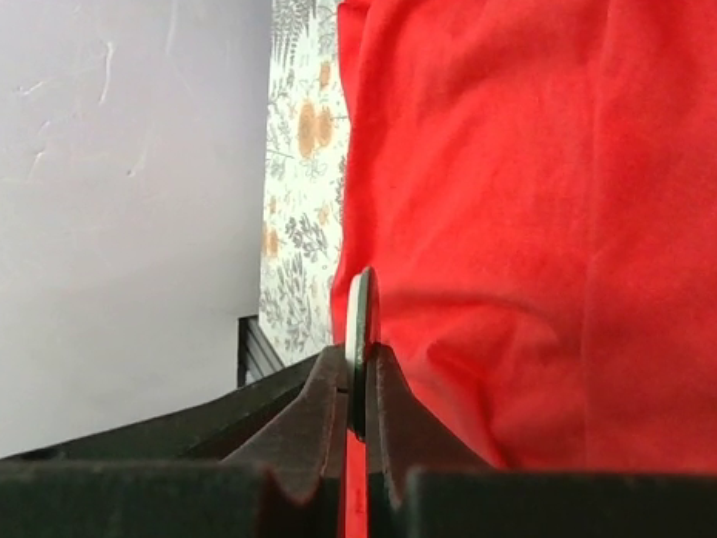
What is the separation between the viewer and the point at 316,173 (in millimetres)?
478

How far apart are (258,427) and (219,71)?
1.745 ft

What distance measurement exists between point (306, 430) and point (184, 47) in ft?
1.896

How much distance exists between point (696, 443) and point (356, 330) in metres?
0.114

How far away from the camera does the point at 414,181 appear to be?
0.323m

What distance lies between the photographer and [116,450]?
13.9 centimetres

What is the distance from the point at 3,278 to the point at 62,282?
0.173 ft

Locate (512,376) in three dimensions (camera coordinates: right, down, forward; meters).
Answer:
(0.066, 0.046, 0.258)

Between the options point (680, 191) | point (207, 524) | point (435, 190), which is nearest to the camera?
point (207, 524)

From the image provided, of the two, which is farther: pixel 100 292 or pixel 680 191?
pixel 100 292

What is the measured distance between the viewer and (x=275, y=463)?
3.10 inches

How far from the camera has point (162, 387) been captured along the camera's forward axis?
2.306 feet

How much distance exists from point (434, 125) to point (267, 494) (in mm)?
282

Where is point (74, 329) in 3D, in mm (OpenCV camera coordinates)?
(-300, 64, 641)

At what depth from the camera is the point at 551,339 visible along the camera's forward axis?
232 millimetres

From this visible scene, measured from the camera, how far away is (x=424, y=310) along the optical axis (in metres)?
0.315

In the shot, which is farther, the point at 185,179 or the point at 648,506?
the point at 185,179

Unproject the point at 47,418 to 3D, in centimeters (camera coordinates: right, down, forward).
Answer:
(-34.2, 16.4, 66.0)

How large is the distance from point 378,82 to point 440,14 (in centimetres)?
5.5

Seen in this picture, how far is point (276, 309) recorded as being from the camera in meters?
0.597

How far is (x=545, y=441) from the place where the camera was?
239mm

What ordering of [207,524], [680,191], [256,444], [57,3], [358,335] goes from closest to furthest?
[207,524]
[256,444]
[358,335]
[680,191]
[57,3]

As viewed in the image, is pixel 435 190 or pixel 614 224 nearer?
pixel 614 224
